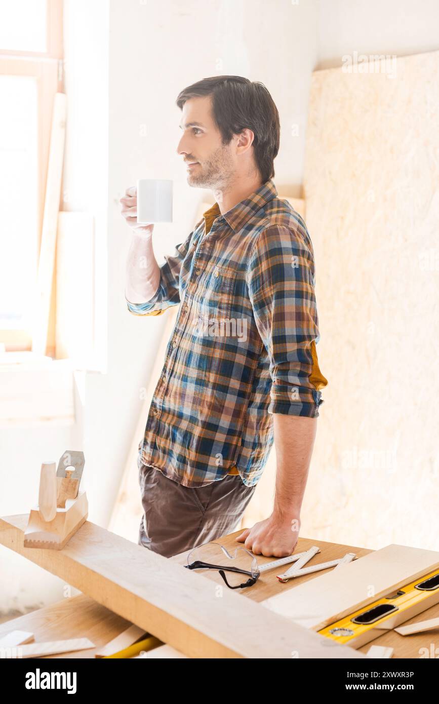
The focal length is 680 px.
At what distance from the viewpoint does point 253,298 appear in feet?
4.80

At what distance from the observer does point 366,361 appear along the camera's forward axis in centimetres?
266

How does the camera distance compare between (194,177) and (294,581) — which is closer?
(294,581)

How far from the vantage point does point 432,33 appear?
7.76 feet

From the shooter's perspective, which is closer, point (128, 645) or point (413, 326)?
point (128, 645)

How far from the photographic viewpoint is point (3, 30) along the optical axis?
8.42ft

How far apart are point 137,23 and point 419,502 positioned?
1.97 meters

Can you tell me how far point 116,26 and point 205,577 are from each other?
6.42 feet

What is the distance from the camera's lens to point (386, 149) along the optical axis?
2.53 m

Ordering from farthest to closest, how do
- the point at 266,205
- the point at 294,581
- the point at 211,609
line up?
the point at 266,205
the point at 294,581
the point at 211,609

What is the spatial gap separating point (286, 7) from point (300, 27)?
10 cm

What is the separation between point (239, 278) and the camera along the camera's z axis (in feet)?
5.01

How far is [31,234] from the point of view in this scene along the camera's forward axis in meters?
2.73

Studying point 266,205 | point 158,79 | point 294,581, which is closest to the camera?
point 294,581

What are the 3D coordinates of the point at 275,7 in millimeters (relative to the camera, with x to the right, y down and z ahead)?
(222, -1361, 2703)

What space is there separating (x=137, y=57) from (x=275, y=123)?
0.94m

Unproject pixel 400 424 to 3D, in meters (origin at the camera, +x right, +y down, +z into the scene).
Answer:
(0.67, 0.27, 2.54)

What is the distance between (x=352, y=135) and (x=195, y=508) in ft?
5.55

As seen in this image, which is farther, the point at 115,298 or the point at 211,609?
the point at 115,298

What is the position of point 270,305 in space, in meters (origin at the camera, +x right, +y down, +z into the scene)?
(0.11, -0.10, 1.43)

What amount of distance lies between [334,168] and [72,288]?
1.15m

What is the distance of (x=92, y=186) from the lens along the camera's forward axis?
252 centimetres

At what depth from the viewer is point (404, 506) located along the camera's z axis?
8.29ft
